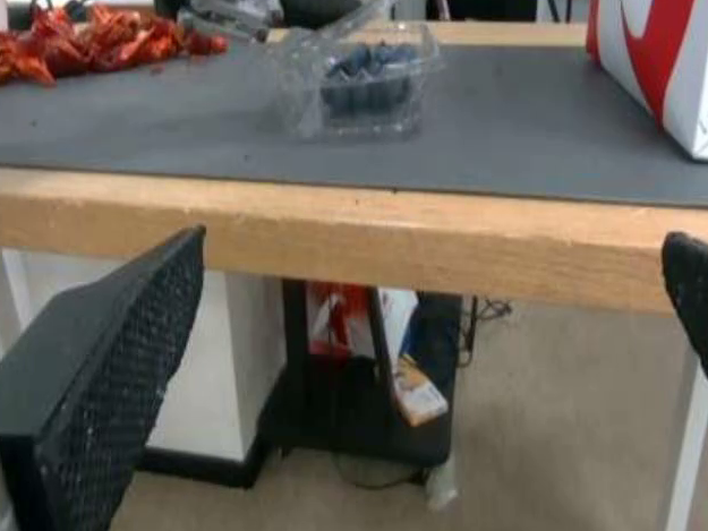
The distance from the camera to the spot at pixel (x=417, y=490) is 125 centimeters.
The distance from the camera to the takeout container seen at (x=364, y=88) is 30 centimeters.
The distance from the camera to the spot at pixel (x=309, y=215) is 23 centimeters.
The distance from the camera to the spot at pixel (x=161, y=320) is 11 centimeters.
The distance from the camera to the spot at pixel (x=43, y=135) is 34 centimeters.
